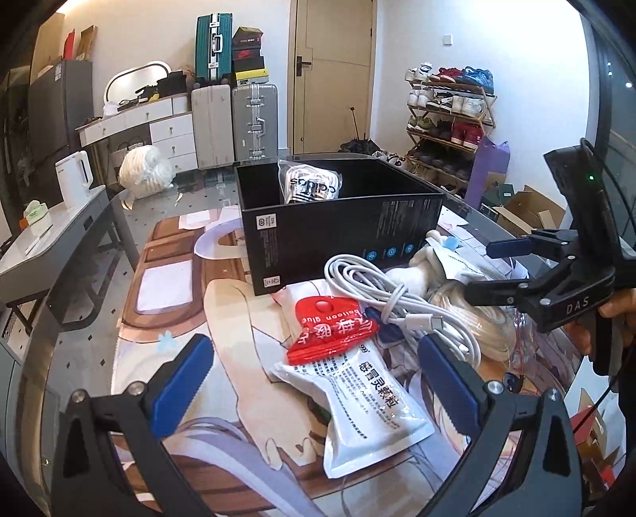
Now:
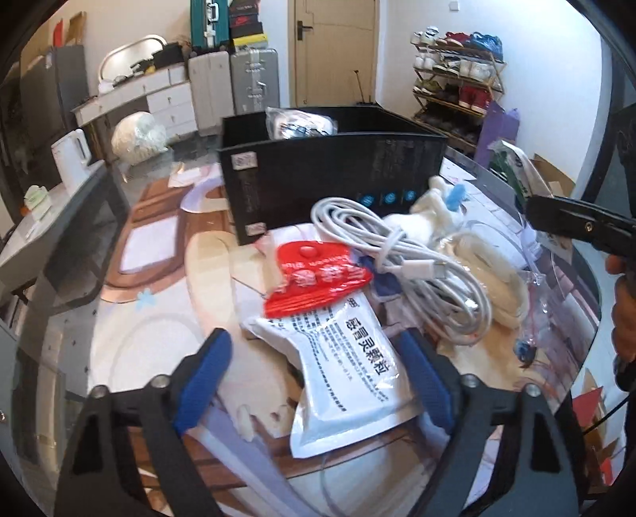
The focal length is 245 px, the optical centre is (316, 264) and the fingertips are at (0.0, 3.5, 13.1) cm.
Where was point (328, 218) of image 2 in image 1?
[339, 274]
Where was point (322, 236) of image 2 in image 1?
[333, 291]
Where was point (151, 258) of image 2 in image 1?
[168, 301]
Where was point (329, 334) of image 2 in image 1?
[345, 376]
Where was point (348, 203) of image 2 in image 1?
[356, 260]
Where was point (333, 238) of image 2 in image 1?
[344, 293]
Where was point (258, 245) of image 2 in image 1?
[275, 297]
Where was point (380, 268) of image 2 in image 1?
[385, 320]
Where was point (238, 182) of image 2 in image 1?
[259, 240]
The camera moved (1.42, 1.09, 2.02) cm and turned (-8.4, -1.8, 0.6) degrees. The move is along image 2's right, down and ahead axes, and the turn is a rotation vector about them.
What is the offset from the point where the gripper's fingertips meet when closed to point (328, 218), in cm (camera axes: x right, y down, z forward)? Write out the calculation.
In image 1: (339, 274)
Lens distortion: small
With the camera's turn undone = (339, 274) rotated by (8.4, 1.8, -0.6) degrees = (347, 238)
Disparity in y = 238 - 218 = 20 px
Pixels from centre = 238 - 264 = -26 px
Depth = (focal length * move down - pixels from centre * move ahead) / disparity = (245 * 1.09 - (-26) * 2.02) / 20 = (267.05 - (-52.52)) / 20 = 319.57 / 20 = 16.0 cm
Right of the camera = (x - centre x) * depth / focal length = (328 - 316) * 16.0 / 245 = 0.8 cm
Down from the camera = (y - centre y) * depth / focal length = (218 - 264) * 16.0 / 245 = -3.0 cm
From the fingertips = (right, down, depth) - fingertips = (0.8, -3.0, 16.0) - (0.0, 3.5, 13.1) = (0.8, -6.5, 2.9) cm
Between the fingers? no
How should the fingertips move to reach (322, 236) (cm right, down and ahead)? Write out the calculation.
In image 1: (333, 291)
Lens distortion: small
With the camera's turn undone = (333, 291) rotated by (8.4, 1.8, -0.6) degrees = (341, 255)
Disparity in x = 341 - 322 = 19 px
Pixels from centre = 341 - 316 = 25 px
Depth = (focal length * move right - pixels from centre * move ahead) / disparity = (245 * 1.42 - 25 * 2.02) / 19 = (347.9 - 50.5) / 19 = 297.4 / 19 = 15.7 cm
Right of the camera = (x - centre x) * depth / focal length = (322 - 316) * 15.7 / 245 = 0.4 cm
Down from the camera = (y - centre y) * depth / focal length = (236 - 264) * 15.7 / 245 = -1.8 cm
From the fingertips = (right, down, depth) - fingertips = (0.4, -1.8, 15.7) - (0.0, 3.5, 13.1) = (0.4, -5.3, 2.6) cm
Between the fingers? no
